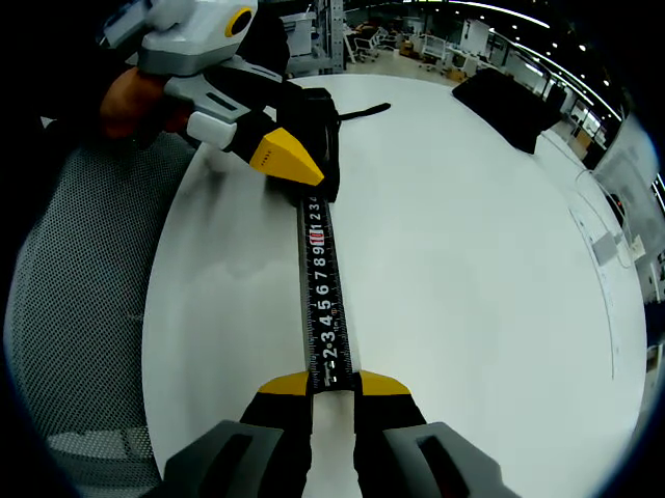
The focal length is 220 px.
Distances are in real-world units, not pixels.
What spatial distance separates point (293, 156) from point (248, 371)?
145 millimetres

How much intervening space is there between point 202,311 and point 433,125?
36.5cm

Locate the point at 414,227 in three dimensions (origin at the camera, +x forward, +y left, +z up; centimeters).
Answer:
(17.4, -6.7, 3.0)

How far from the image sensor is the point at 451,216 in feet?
0.589

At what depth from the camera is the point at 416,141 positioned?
230 mm

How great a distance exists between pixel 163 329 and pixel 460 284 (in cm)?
24.4

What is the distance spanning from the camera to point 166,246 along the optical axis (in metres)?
0.173

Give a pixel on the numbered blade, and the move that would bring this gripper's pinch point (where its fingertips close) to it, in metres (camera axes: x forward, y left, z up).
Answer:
(321,291), offset (0.002, 0.011, 0.046)

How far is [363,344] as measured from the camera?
5.34 inches

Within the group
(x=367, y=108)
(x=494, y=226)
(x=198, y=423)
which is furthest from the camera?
(x=367, y=108)

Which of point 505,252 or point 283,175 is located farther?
point 505,252

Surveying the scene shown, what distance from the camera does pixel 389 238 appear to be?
16.9cm

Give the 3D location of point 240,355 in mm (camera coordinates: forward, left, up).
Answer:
(132, 64, -63)

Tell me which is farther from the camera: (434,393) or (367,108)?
(367,108)

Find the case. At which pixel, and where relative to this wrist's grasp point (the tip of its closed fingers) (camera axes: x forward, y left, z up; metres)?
(317,113), offset (0.013, 0.016, 0.175)

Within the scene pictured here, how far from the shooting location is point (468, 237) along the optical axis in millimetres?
170

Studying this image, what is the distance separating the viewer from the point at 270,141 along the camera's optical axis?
120 millimetres

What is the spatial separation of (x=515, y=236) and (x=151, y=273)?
37.2 centimetres

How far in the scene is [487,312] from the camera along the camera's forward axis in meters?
0.141
